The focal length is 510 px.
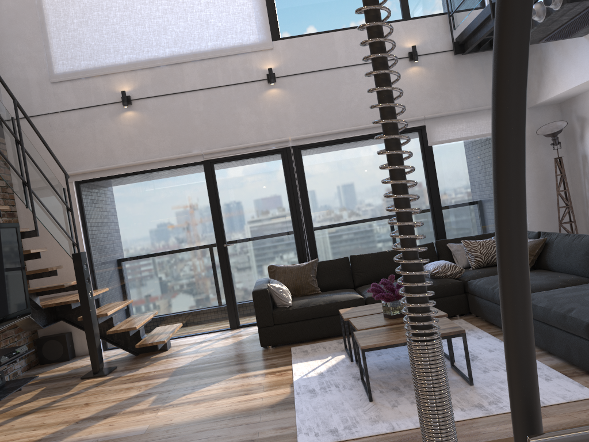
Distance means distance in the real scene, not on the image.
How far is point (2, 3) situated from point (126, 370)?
14.7 feet

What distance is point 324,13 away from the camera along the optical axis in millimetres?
6103

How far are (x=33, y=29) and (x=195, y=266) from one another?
335 cm

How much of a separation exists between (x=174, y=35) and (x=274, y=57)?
1199 millimetres

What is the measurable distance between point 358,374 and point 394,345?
26.7 inches

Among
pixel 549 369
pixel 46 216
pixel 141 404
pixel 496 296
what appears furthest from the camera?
pixel 46 216

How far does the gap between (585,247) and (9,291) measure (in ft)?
14.7

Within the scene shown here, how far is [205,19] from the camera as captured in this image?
5992mm

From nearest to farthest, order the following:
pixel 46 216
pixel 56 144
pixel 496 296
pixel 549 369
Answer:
pixel 549 369
pixel 496 296
pixel 46 216
pixel 56 144

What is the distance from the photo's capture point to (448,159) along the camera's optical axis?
618 centimetres

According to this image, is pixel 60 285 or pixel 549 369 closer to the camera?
pixel 549 369

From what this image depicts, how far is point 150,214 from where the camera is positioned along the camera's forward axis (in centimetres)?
609

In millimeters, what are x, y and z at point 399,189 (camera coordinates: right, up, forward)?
(72, 27, 349)

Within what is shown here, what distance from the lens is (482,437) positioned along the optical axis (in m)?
2.48

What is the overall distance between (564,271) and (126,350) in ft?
14.4

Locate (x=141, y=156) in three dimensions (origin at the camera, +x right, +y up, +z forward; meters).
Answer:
(-1.81, 0.86, 6.01)

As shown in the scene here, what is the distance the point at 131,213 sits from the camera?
240 inches

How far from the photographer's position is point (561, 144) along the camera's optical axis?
20.1ft

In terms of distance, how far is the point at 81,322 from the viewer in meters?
5.58

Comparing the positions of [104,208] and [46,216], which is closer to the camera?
[46,216]

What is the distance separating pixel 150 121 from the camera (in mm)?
6006

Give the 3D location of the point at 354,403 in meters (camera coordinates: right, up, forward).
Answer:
(0.37, -1.08, 3.15)

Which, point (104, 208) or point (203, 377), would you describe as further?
point (104, 208)
